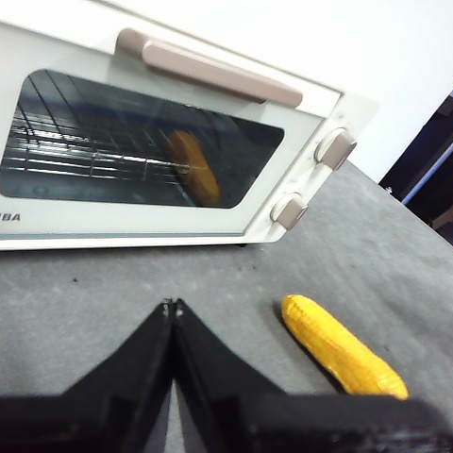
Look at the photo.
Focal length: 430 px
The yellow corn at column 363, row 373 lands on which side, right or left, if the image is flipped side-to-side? Left.
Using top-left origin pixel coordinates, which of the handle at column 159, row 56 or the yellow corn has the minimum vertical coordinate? The handle.
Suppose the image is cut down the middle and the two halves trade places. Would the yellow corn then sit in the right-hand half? No.
